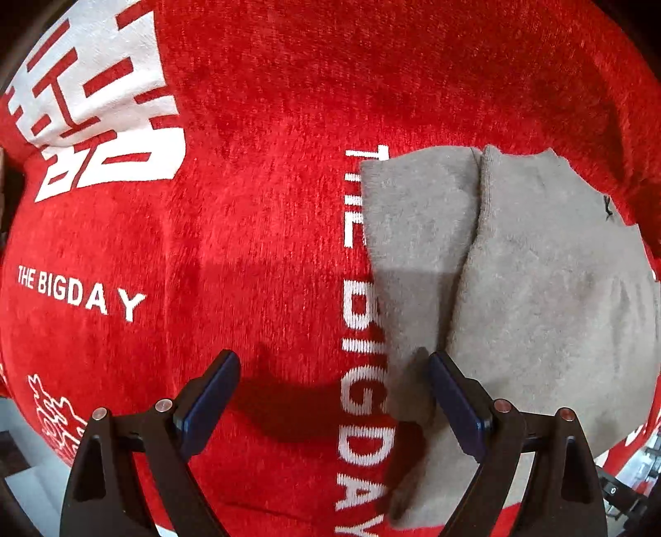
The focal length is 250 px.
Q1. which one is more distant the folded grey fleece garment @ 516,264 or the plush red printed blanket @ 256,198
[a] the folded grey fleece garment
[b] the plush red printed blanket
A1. [b]

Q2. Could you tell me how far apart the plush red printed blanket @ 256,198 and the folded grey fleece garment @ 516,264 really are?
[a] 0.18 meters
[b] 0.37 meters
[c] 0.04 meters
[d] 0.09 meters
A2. [a]

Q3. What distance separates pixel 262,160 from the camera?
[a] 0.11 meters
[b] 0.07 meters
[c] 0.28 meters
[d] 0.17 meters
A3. [d]

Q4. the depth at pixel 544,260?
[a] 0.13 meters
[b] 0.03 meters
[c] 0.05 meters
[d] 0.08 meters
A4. [a]

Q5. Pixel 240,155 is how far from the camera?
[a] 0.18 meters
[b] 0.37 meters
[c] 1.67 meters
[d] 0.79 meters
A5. [a]

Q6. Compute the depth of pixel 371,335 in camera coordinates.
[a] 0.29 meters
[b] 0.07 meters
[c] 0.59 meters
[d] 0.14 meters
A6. [d]

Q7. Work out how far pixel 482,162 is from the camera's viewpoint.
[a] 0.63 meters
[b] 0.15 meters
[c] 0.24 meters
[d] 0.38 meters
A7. [b]

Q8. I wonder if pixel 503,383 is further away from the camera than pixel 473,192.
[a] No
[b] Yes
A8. [a]

